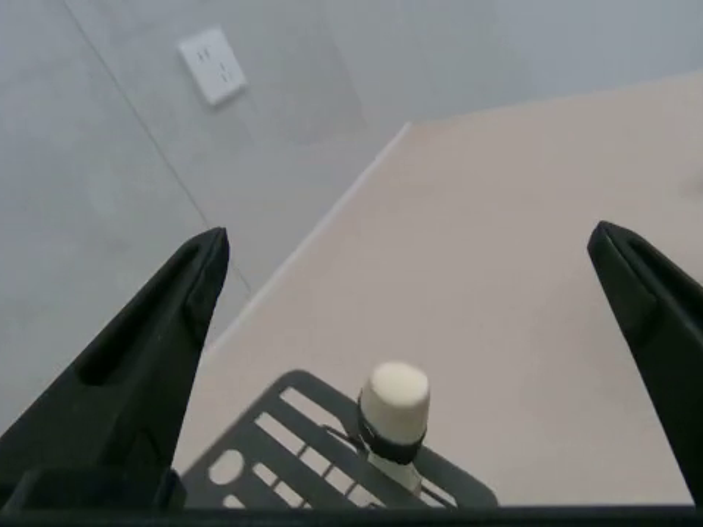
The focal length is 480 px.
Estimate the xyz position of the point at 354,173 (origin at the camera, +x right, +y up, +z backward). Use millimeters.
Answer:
(9, 192, -1039)

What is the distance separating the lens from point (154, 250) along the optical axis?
0.663 m

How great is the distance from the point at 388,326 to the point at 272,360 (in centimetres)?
16.7

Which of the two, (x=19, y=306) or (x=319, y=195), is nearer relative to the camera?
(x=19, y=306)

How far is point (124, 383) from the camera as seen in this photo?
0.080 metres

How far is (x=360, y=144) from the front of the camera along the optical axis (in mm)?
1065

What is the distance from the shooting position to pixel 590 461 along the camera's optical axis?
1.194ft

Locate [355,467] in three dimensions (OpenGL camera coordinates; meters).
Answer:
(0.002, -0.091, -0.210)

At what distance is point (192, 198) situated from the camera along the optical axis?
0.718m

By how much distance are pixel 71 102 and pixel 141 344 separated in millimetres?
619

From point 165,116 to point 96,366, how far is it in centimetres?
68.4

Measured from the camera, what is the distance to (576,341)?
1.548 ft

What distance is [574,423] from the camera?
39.6 cm

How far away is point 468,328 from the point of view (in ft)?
1.824

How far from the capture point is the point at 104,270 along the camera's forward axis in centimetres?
60.9

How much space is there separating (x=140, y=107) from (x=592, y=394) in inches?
25.44

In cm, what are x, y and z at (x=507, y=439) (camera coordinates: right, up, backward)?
(13.9, -15.7, -41.3)

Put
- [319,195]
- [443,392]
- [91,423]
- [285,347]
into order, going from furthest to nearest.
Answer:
[319,195], [285,347], [443,392], [91,423]

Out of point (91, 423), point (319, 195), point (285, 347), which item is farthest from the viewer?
point (319, 195)

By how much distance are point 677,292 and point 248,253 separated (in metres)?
0.735

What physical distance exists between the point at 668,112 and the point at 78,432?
0.956 metres

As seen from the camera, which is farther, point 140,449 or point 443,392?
point 443,392

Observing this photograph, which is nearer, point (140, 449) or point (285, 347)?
point (140, 449)
